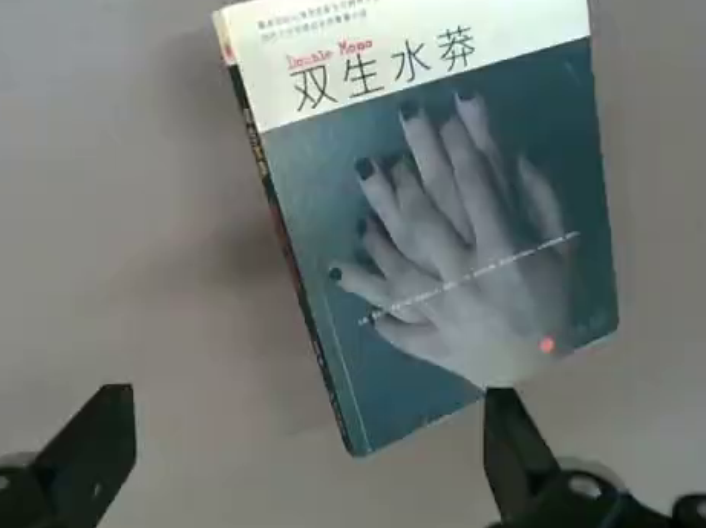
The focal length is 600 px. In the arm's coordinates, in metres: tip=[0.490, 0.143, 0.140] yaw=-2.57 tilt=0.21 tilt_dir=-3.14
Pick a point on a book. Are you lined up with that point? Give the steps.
Book: at (414, 95)
Going straight down, the gripper lands at: (286, 264)
Offset right in the picture ≈ 0.058 m
Offset up in the picture ≈ 0.070 m
Picture right, in the arm's axes = (cos(yaw), sin(yaw)) = (cos(-2.57), sin(-2.57)) = (-0.841, -0.541)
Picture up, in the arm's axes = (-sin(yaw), cos(yaw)) = (0.541, -0.841)
Move = offset right × picture right + offset up × picture up = 0.058 × (-0.841, -0.541) + 0.070 × (0.541, -0.841) = (-0.011, -0.090) m
Target = tip + move = (0.490, 0.143) + (-0.011, -0.090) = (0.479, 0.053) m
Distance to move = √((-0.011)² + (-0.090)²) = 0.091 m
Lined up (within 0.02 m)? 0.091 ≥ 0.02, so no
